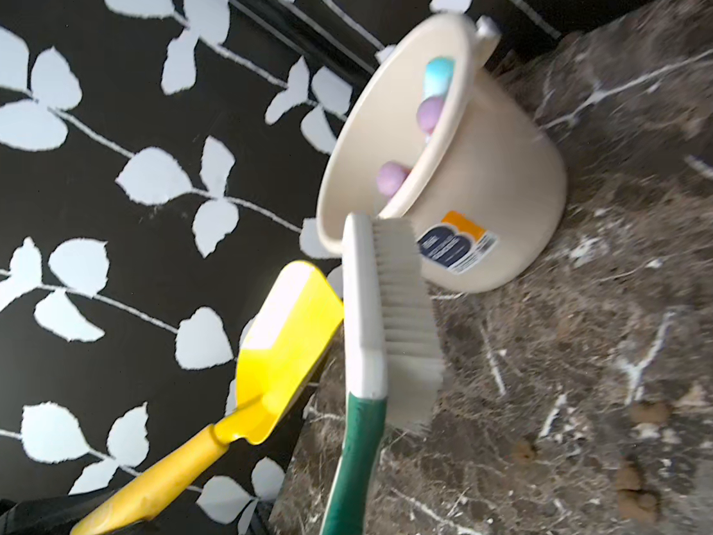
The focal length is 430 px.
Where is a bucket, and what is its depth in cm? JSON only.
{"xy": [481, 193], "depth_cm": 35.9}
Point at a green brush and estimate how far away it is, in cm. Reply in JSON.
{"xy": [391, 359], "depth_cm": 12.5}
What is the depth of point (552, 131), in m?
0.47
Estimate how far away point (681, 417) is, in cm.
28.8
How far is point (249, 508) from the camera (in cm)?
77.8
